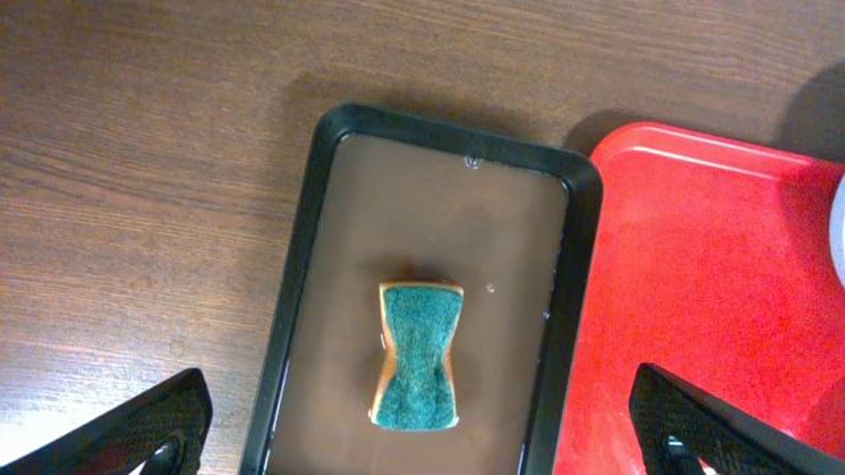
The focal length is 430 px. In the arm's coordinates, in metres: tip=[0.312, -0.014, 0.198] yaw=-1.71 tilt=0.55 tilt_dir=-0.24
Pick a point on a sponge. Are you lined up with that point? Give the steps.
Sponge: at (420, 305)
Where the gripper would land: (404, 316)
Error right in the picture ≈ 0.010 m
Error up in the picture ≈ 0.006 m
Picture right, in the arm's axes = (cos(yaw), sin(yaw)) = (cos(-1.71), sin(-1.71)) = (-0.139, -0.990)
Picture up, in the arm's axes = (-sin(yaw), cos(yaw)) = (0.990, -0.139)
Move = error right · picture right + error up · picture up = 0.010 · (-0.139, -0.990) + 0.006 · (0.990, -0.139) = (0.005, -0.011) m
New position = tip + move = (0.312, -0.014) + (0.005, -0.011) = (0.317, -0.025) m
Length of the move = √(0.005² + (-0.011)²) = 0.012 m
Lined up (within 0.02 m)? 0.012 < 0.02, so yes
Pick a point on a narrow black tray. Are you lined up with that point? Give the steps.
Narrow black tray: at (350, 119)
Where the gripper would land: (404, 316)
Error right in the picture ≈ -0.037 m
Error up in the picture ≈ 0.128 m
Picture right, in the arm's axes = (cos(yaw), sin(yaw)) = (cos(-1.71), sin(-1.71)) = (-0.139, -0.990)
Picture up, in the arm's axes = (-sin(yaw), cos(yaw)) = (0.990, -0.139)
Move = error right · picture right + error up · picture up = -0.037 · (-0.139, -0.990) + 0.128 · (0.990, -0.139) = (0.132, 0.019) m
New position = tip + move = (0.312, -0.014) + (0.132, 0.019) = (0.444, 0.005) m
Length of the move = √(0.132² + 0.019²) = 0.133 m
Lined up (within 0.02 m)? 0.133 ≥ 0.02, so no
